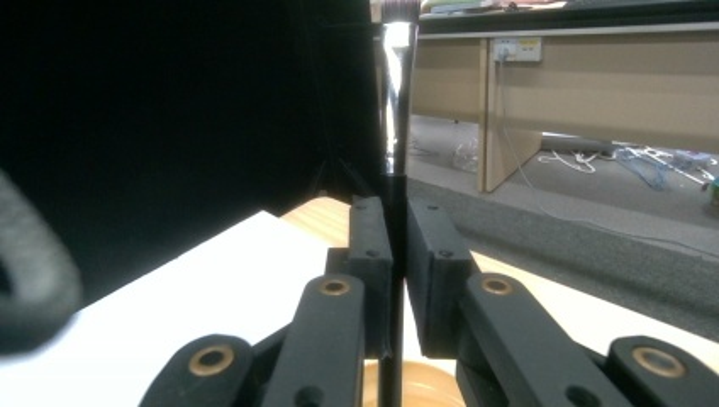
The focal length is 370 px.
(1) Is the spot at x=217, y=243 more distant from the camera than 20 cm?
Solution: Yes.
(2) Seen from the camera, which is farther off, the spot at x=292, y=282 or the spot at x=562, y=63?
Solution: spot at x=562, y=63
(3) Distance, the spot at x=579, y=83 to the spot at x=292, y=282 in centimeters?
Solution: 135.8
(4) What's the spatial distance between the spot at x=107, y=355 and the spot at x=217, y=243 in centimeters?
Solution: 16.3
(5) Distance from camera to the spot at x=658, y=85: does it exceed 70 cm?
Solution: Yes.
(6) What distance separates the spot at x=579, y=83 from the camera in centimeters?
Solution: 130.2
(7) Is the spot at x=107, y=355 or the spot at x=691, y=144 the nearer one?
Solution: spot at x=107, y=355
